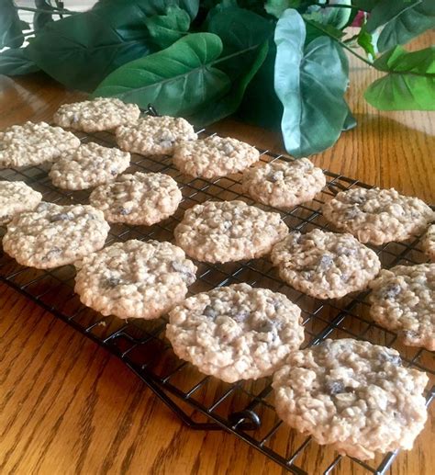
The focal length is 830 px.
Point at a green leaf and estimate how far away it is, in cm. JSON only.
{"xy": [309, 87], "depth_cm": 66.4}
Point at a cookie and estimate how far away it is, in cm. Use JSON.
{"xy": [351, 397], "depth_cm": 43.0}
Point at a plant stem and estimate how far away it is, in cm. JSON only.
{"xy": [340, 42], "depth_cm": 70.1}
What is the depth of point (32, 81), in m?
0.836
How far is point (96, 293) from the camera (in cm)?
48.7
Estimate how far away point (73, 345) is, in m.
0.498
